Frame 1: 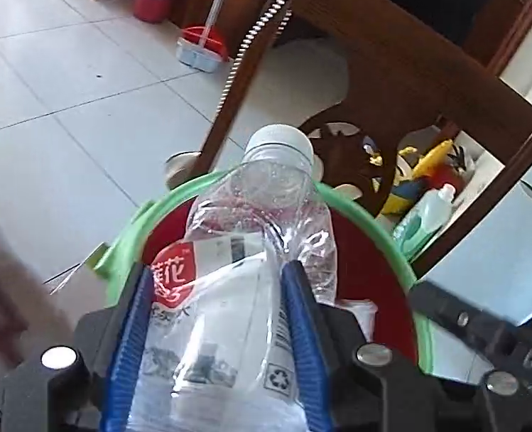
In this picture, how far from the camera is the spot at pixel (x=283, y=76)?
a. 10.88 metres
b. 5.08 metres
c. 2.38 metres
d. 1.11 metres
c
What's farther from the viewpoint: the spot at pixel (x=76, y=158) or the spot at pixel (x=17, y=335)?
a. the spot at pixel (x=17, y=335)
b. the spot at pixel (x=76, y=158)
b
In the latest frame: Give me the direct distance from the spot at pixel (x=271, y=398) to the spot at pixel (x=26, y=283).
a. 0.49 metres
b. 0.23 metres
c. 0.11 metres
b
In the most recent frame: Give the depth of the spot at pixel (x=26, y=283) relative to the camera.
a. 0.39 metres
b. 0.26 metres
b
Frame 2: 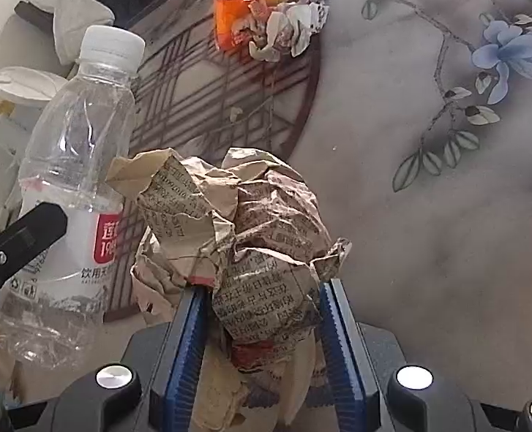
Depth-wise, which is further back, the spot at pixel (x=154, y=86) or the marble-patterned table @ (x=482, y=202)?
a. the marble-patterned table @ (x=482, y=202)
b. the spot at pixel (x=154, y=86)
b
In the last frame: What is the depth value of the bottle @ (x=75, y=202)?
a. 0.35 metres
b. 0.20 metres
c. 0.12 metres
b
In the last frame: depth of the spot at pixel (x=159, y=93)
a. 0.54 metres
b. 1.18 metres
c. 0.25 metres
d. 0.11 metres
a
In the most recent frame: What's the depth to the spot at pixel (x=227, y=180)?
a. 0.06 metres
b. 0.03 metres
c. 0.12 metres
c
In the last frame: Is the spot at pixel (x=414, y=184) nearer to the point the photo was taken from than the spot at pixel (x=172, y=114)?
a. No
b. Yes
b
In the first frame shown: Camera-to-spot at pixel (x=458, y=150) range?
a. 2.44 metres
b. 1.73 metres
b
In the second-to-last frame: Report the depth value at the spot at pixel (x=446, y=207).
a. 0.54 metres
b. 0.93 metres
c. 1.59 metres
c
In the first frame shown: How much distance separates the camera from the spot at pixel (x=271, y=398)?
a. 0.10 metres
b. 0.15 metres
a
